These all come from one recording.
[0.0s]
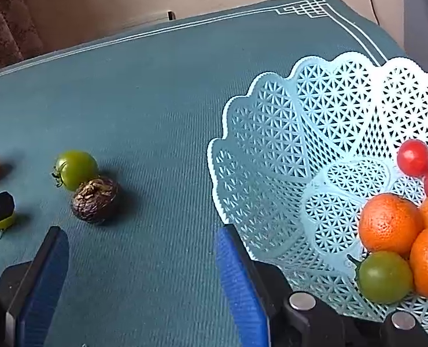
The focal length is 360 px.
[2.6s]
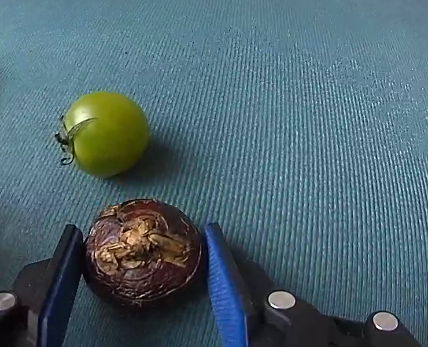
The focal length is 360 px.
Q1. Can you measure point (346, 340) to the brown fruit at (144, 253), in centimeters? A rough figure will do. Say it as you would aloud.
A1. six centimetres

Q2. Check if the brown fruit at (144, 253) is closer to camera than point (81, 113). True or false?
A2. true

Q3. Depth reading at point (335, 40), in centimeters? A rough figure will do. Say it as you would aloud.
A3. twenty-two centimetres

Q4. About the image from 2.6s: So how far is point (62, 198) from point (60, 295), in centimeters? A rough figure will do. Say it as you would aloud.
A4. six centimetres

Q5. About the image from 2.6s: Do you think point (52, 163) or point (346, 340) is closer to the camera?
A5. point (346, 340)

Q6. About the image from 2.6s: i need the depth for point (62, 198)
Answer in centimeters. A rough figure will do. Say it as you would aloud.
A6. fourteen centimetres

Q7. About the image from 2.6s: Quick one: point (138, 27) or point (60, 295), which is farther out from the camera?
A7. point (138, 27)

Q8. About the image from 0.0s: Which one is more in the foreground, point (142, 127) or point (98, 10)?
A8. point (142, 127)

